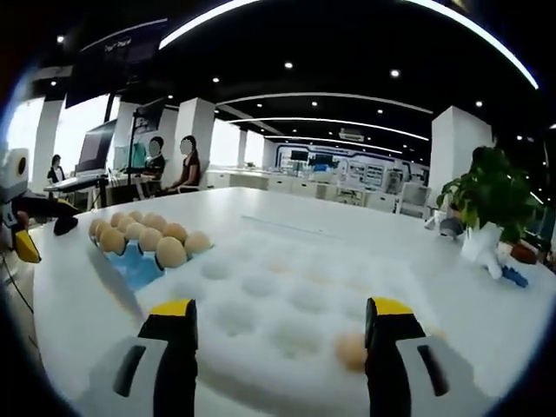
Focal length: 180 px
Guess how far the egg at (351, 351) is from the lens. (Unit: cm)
It's 10.2 centimeters away.

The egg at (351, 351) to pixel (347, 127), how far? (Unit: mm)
About 6442 millimeters apart.

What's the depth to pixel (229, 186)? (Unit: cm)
Maybe 327.9 centimeters.

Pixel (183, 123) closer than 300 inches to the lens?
yes

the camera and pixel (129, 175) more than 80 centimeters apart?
yes

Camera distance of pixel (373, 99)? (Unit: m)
That's 3.016 meters.

